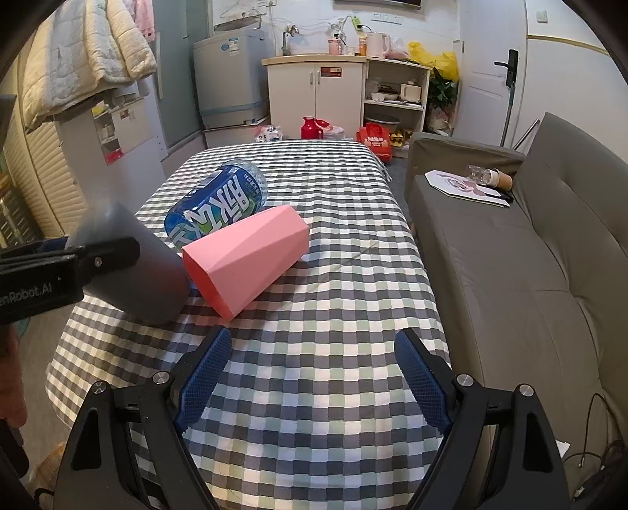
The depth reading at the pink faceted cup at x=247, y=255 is 6.3 inches.
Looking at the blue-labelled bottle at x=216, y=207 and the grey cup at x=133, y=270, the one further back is the blue-labelled bottle.
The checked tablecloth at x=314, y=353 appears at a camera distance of 6.4 inches.
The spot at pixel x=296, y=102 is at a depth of 59.4 inches.
